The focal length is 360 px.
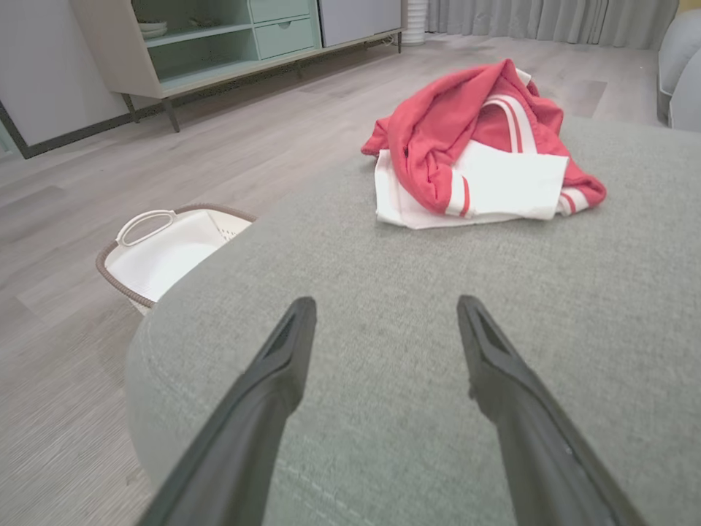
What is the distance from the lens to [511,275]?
0.616 ft

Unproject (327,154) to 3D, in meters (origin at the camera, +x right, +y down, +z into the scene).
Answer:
(-0.077, -0.380, 1.286)

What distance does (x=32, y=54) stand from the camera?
1410 millimetres

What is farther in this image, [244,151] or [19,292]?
[244,151]

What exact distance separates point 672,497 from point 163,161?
1.52 metres

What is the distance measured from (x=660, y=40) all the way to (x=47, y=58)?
380.0cm

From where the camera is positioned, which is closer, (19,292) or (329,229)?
(329,229)

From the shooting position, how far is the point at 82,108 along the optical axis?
1.59 meters

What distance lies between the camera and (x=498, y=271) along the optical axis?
192 mm

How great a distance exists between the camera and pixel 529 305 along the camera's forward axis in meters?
0.17

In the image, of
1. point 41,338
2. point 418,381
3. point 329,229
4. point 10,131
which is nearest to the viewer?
point 418,381

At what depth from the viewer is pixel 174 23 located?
1.67m

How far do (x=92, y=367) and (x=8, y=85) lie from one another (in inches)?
54.44

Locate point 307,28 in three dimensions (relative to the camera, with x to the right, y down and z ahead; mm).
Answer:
(-221, -1238, 1943)

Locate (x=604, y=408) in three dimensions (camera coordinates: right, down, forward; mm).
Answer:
(102, 59, 130)

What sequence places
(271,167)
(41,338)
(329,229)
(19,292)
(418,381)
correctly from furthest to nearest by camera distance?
(271,167) > (19,292) > (41,338) > (329,229) > (418,381)

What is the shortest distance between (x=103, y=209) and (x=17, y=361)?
1.823ft

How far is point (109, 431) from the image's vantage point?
54.4 centimetres

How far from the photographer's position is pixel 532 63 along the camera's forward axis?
2.27m

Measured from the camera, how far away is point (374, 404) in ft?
0.50

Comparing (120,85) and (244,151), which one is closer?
(244,151)

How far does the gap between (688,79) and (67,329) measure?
1.77 m

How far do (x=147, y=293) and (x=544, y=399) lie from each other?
71.8 centimetres
